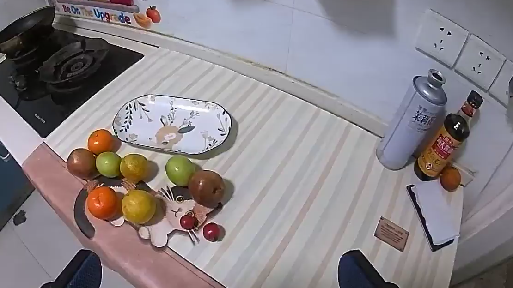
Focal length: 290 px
Which image half, left or right, should the arm drop a lid in so it shares a side with the yellow citrus fruit near [137, 203]?
Answer:
left
Someone mistakenly called the smaller of these two the bigger one. Which did they call bigger, the patterned oval plate near [174, 124] or the yellow citrus fruit near [137, 203]?
Answer:
the yellow citrus fruit
Held at the same distance in front of a wrist camera, which would block less of the view, the patterned oval plate near [174, 124] or the yellow citrus fruit near [137, 203]?
Answer:
the yellow citrus fruit
Trimming one side off the image so that the patterned oval plate near [174, 124] is cut out, which side goes, the right or left?
Answer:
left
Where, left or right, would the yellow citrus fruit near [137, 203] be in a top-bottom flipped copy of the picture?
Answer:
left
